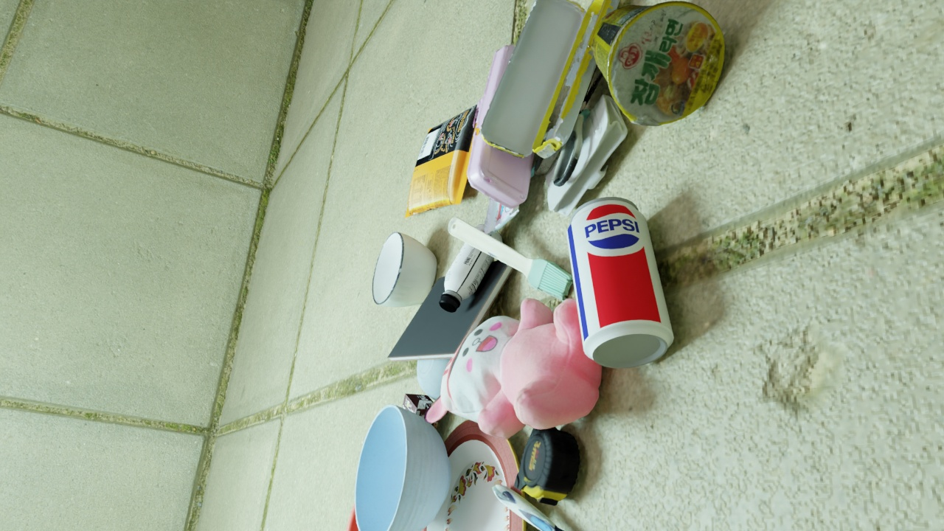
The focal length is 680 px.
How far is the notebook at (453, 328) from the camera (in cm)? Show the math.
Opposite edges: (389, 358), (511, 269)
Actual span ≈ 19.3 cm
Apparent span = √((511 − 389)² + (358 − 269)²) = 151 px
Distance from the camera = focal length × actual span ÷ apparent span = 680 × 19.3 ÷ 151 = 86.9 cm
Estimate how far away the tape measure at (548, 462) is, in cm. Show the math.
Opposite edges: (558, 429), (540, 502)
Actual span ≈ 6.8 cm
Apparent span = √((558 − 540)² + (502 − 429)²) = 75 px
Distance from the camera = focal length × actual span ÷ apparent span = 680 × 6.8 ÷ 75 = 61.7 cm
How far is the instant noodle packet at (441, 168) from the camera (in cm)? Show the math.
Opposite edges: (476, 106), (407, 216)
Actual span ≈ 20.2 cm
Apparent span = √((476 − 407)² + (216 − 106)²) = 130 px
Distance from the camera = focal length × actual span ÷ apparent span = 680 × 20.2 ÷ 130 = 105.7 cm
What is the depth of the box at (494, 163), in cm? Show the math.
Opposite edges: (513, 46), (483, 230)
Actual span ≈ 22.2 cm
Apparent span = √((513 − 483)² + (230 − 46)²) = 186 px
Distance from the camera = focal length × actual span ÷ apparent span = 680 × 22.2 ÷ 186 = 81.2 cm
